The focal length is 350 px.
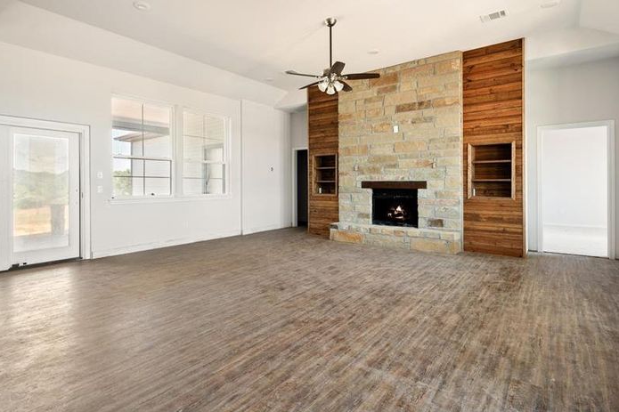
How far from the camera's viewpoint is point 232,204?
7984 mm

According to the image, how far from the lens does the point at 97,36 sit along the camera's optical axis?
4.80 metres

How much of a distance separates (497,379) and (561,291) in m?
2.41

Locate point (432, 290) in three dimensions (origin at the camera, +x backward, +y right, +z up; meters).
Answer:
(-3.96, 1.35, -0.92)

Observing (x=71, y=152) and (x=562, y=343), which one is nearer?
(x=562, y=343)

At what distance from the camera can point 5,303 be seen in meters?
3.48

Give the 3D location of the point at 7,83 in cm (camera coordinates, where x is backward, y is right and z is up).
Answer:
(-457, -419, 171)

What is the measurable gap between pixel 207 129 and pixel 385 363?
6334 mm

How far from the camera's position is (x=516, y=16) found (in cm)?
467

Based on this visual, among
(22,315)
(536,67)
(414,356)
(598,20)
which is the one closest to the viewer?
(414,356)

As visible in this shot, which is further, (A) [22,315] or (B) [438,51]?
(B) [438,51]

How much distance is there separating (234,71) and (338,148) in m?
2.73

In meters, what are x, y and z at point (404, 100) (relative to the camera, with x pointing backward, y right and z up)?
(-6.56, 1.80, 2.04)

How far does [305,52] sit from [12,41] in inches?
167

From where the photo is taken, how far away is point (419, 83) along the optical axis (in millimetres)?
6356

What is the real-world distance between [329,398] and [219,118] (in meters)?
6.75

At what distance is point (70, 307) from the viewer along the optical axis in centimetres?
339

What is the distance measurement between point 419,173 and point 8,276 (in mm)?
6487

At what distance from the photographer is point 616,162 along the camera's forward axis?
5515 millimetres

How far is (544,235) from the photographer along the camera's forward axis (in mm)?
7923

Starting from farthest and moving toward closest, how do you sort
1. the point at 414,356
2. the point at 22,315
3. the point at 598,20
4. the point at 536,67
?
the point at 536,67, the point at 598,20, the point at 22,315, the point at 414,356

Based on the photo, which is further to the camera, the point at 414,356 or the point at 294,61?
the point at 294,61

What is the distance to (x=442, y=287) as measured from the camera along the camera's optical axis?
4.06m
